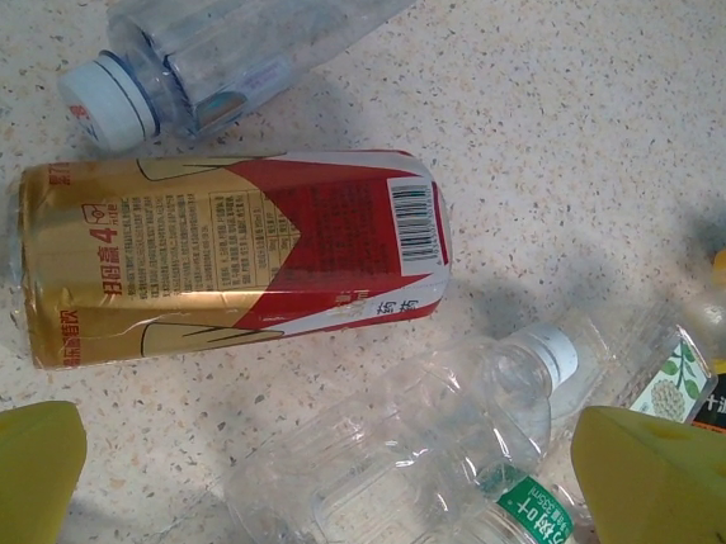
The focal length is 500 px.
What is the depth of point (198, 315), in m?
0.146
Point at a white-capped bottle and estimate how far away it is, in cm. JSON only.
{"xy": [257, 20], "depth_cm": 17.8}
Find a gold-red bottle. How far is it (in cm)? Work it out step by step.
Pixel: (231, 255)
Edges: (172, 158), (187, 351)
Apparent span = √((187 − 172)² + (351 − 158)²) = 194 px
Actual span ≈ 6.1 cm
Distance = focal length × actual span / apparent span = 500 × 6.1 / 194 = 15.7 cm
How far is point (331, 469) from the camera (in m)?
0.218
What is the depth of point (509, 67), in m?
0.294
